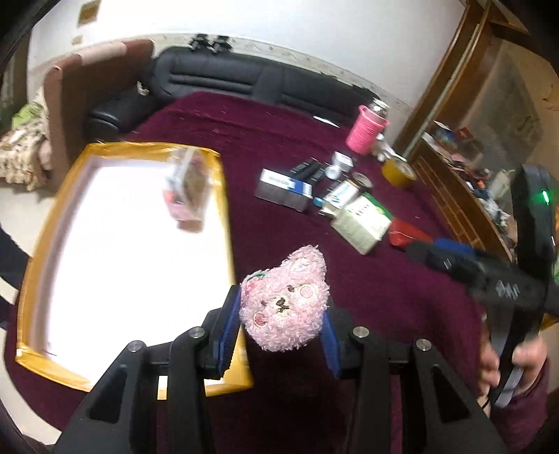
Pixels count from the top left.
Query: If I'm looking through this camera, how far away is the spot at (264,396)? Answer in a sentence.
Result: The z-distance from the camera to the spot at (264,396) is 16.7cm.
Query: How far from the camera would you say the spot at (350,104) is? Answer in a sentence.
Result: From the look of it, the spot at (350,104) is 135.7cm from the camera.
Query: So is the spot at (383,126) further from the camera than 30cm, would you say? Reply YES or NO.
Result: YES
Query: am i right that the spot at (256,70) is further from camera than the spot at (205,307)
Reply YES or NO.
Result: YES
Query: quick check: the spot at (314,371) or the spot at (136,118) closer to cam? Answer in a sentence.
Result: Of the two, the spot at (314,371) and the spot at (136,118), the one nearest the camera is the spot at (314,371).
